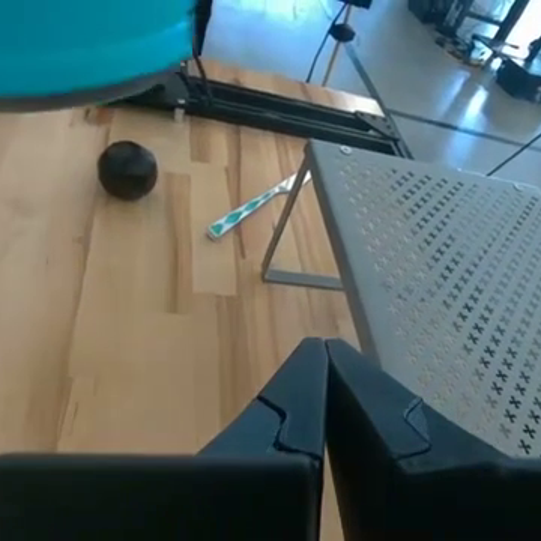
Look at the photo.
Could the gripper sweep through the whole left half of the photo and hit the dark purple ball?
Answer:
yes
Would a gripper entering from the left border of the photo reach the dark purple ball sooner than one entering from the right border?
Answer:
yes
